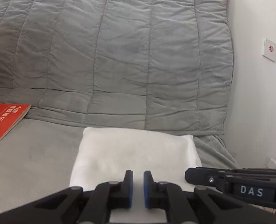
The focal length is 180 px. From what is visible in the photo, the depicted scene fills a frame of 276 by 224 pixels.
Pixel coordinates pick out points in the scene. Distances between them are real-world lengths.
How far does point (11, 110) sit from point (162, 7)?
1.721 ft

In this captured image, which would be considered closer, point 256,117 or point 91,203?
point 91,203

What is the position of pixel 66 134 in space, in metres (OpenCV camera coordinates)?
(-0.154, 0.045, 0.354)

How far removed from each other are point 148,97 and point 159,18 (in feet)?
0.795

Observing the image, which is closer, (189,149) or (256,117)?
(189,149)

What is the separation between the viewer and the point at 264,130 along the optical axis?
0.718m

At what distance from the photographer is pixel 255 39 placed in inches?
24.02

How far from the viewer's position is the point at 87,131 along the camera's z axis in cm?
23.7

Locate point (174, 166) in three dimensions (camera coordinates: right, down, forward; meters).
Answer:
(0.046, 0.069, 0.213)

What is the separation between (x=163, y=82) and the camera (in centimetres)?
47.0

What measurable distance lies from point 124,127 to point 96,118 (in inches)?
2.85

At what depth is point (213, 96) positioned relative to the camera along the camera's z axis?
48.3cm

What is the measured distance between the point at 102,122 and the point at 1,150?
0.243m

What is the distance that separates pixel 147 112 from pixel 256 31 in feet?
2.156

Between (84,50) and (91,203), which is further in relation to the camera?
(84,50)

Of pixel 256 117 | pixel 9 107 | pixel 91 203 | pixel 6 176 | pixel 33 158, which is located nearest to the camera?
pixel 91 203

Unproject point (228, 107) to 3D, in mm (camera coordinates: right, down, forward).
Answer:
(392, -29, 687)

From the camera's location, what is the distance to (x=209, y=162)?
333mm

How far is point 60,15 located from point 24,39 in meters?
0.139

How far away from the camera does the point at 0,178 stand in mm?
184

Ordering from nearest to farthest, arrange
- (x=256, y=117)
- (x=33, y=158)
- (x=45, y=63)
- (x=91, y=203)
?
(x=91, y=203), (x=33, y=158), (x=45, y=63), (x=256, y=117)

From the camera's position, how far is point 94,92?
469 mm

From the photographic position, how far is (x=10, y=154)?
0.803 ft
